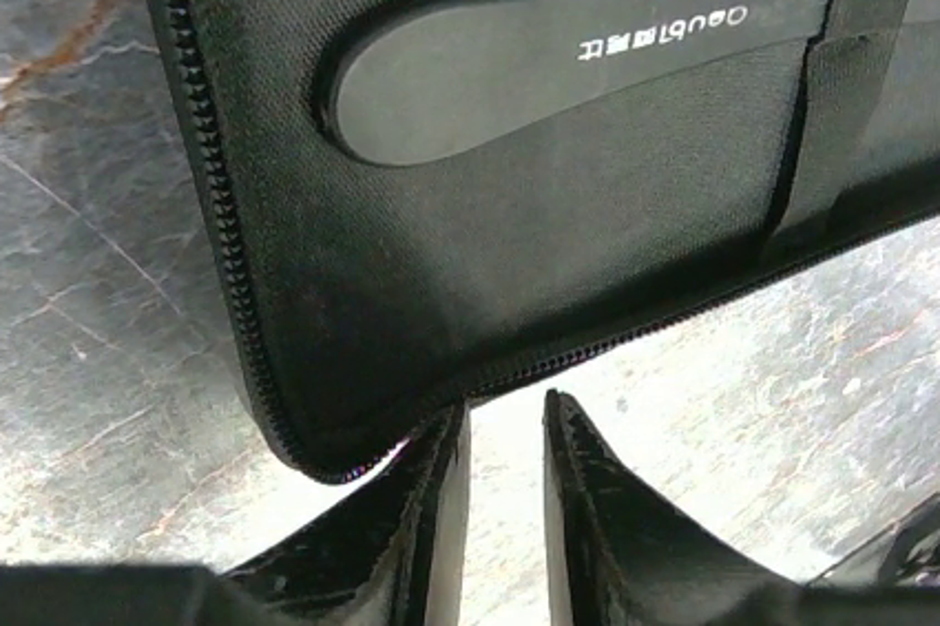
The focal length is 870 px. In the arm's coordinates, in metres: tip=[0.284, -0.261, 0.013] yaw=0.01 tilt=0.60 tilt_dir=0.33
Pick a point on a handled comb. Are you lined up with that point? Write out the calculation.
Handled comb: at (587, 56)
Going straight down, the gripper lands at: (472, 378)
Offset right in the picture ≈ 0.014 m
Offset up in the picture ≈ 0.062 m
Picture right, in the arm's axes = (cos(yaw), sin(yaw)) = (cos(0.01), sin(0.01)) = (1.000, 0.010)
Picture up, in the arm's axes = (-sin(yaw), cos(yaw)) = (-0.010, 1.000)
Move = offset right × picture right + offset up × picture up = 0.014 × (1.000, 0.010) + 0.062 × (-0.010, 1.000) = (0.013, 0.062) m
New position = tip + move = (0.284, -0.261) + (0.013, 0.062) = (0.297, -0.199) m
Length of the move = √(0.013² + 0.062²) = 0.063 m
Lined up (within 0.02 m)? 0.063 ≥ 0.02, so no
